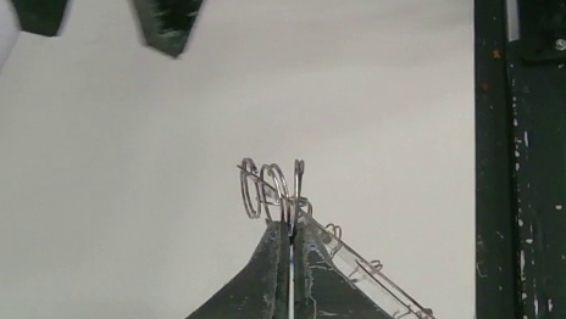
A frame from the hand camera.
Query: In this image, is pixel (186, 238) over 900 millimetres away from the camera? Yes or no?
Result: No
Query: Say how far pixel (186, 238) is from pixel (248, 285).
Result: About 463 millimetres
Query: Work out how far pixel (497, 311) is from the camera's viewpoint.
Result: About 410 millimetres
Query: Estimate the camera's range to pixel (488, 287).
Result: About 421 millimetres
